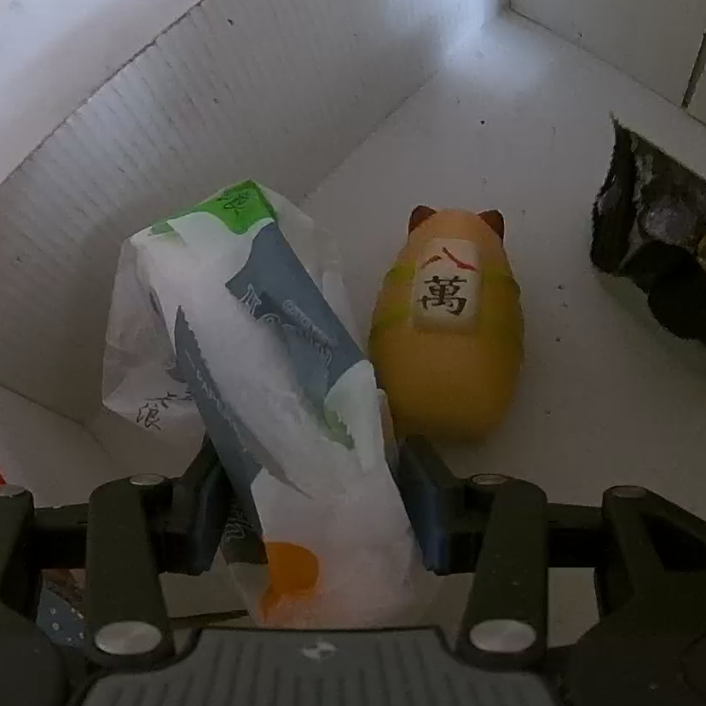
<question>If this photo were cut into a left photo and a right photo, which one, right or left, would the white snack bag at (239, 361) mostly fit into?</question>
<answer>Left.</answer>
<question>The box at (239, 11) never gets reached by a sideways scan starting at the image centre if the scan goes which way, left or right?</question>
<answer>Right.</answer>
